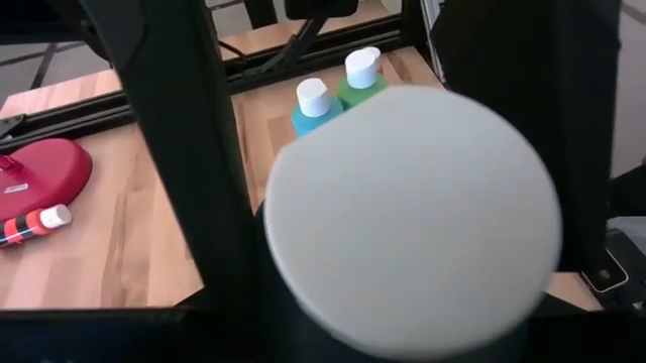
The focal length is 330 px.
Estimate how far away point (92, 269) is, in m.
0.400
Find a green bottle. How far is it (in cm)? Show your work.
Pixel: (364, 82)
Opposite edges: (338, 87), (379, 64)
Size in the image = √((379 - 338)² + (87 - 64)²) = 47 px
True size ≈ 4.2 cm
Distance = focal length × true size / size in the image = 330 × 4.2 / 47 = 29.5 cm
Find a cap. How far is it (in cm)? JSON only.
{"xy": [57, 215], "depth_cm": 42.4}
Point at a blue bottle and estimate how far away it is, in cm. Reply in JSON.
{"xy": [319, 107], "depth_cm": 28.2}
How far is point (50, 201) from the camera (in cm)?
44.6
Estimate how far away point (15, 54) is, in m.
2.430
